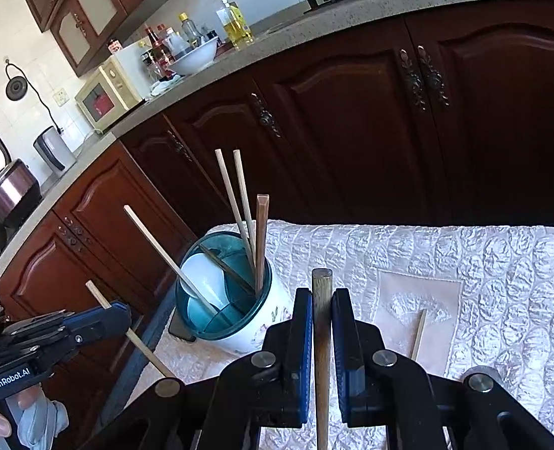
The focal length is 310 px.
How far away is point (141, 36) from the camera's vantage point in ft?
4.542

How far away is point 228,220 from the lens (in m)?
1.297

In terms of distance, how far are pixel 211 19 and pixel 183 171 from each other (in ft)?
2.391

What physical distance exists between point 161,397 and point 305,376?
0.129ft

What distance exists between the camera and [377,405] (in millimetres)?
67

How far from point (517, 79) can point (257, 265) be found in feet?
1.979

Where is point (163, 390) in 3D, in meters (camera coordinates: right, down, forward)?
(-0.031, 0.043, 0.069)

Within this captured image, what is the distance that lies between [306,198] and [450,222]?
0.454 meters

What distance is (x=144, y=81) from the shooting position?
1250 mm

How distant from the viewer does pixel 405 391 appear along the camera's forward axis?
6.5cm

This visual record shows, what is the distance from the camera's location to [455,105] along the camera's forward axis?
544 mm

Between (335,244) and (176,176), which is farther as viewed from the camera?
(176,176)

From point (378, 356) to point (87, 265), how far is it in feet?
4.340

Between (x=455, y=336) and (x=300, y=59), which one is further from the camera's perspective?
(x=300, y=59)

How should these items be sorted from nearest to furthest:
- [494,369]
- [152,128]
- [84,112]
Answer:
[494,369]
[152,128]
[84,112]

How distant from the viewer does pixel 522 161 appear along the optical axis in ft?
1.777

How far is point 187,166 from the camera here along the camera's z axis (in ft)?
3.722

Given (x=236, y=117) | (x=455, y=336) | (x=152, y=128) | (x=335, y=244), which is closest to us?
(x=455, y=336)

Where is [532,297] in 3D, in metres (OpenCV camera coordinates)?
(0.251, 0.075, 0.224)

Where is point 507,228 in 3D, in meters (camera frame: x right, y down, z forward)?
(0.245, 0.005, 0.266)

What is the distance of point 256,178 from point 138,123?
0.520 m

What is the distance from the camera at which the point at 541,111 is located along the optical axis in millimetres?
437

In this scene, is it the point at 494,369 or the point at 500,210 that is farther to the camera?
the point at 500,210
